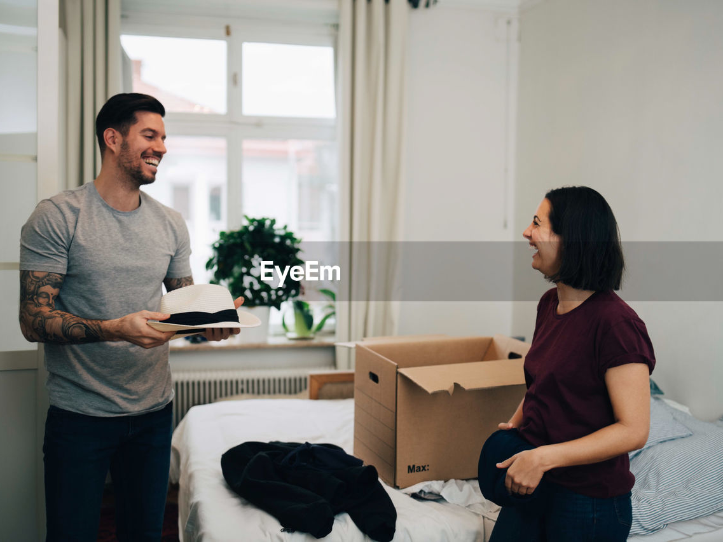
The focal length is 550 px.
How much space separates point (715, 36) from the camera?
2111mm

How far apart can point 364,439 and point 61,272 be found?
1.11 metres

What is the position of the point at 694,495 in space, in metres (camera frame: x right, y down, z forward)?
(0.99, 0.67, 1.64)

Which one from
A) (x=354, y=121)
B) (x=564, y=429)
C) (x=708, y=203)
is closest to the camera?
(x=564, y=429)

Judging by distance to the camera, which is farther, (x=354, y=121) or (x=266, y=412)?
(x=354, y=121)

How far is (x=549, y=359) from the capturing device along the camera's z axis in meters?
1.21

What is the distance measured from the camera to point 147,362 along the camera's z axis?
1.53 m

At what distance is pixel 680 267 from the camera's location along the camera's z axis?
2266 mm

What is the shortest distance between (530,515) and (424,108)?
2.64m

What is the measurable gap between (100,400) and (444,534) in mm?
1000

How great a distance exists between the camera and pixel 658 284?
238 centimetres

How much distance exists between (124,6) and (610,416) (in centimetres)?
328

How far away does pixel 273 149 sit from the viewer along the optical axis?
3441mm

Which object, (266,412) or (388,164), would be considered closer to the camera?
(266,412)

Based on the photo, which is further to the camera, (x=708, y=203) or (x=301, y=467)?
(x=708, y=203)

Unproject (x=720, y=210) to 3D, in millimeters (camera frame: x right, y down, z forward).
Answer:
(1365, -230, 2090)

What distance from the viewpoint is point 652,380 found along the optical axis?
7.77 feet

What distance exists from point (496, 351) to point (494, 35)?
2211mm

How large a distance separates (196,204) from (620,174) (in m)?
2.37

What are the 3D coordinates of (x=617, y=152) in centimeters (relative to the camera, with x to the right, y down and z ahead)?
(120, -56, 259)

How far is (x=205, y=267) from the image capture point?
328cm

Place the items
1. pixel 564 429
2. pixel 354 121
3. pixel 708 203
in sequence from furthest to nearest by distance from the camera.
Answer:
pixel 354 121, pixel 708 203, pixel 564 429

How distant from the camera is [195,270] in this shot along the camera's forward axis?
3390 millimetres
